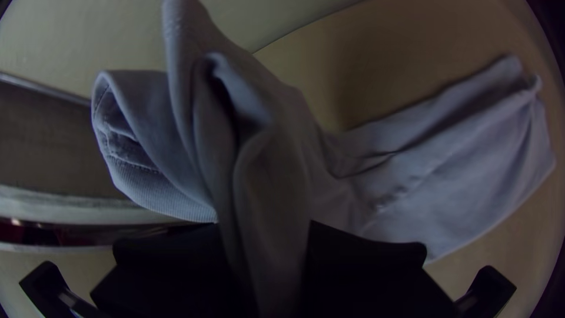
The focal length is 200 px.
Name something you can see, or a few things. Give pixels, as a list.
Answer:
- t-shirt (459, 171)

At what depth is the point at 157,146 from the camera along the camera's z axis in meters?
0.09

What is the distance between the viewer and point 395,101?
0.23m

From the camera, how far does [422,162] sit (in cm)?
18.5

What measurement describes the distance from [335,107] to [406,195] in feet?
0.50

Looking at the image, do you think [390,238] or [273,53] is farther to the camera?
[273,53]

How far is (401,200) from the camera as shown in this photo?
20.3 cm

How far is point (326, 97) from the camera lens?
27.6 centimetres

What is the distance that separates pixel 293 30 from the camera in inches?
12.92

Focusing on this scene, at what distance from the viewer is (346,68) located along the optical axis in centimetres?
26.7

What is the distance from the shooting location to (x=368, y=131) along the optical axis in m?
0.22

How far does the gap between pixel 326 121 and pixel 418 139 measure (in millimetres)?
127

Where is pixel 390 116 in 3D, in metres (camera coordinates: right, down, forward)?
(0.149, -0.056, 0.216)

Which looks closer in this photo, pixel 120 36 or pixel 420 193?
pixel 420 193

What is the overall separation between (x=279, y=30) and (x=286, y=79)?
110 millimetres

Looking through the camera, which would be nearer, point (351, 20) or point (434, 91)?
point (434, 91)

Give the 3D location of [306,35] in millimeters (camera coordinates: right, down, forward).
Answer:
(67, -227, 311)

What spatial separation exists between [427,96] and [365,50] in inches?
4.64
